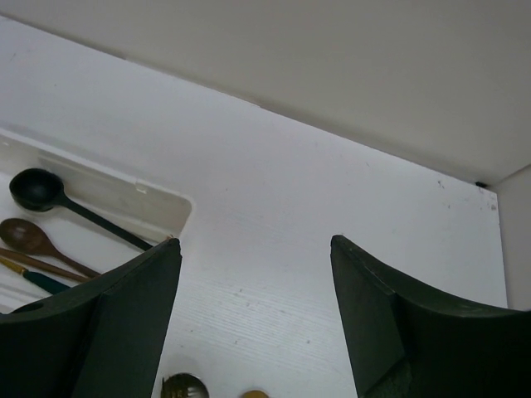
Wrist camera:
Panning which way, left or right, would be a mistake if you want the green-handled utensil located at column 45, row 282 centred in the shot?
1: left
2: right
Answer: 2
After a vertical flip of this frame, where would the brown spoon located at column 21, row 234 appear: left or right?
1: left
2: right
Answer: 1
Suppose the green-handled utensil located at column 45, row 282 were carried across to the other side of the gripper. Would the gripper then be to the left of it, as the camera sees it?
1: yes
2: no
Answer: 1
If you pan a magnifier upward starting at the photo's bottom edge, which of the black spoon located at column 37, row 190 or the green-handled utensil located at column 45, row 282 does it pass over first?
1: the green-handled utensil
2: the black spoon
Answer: 1
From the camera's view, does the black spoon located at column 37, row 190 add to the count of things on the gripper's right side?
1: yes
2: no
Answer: 2
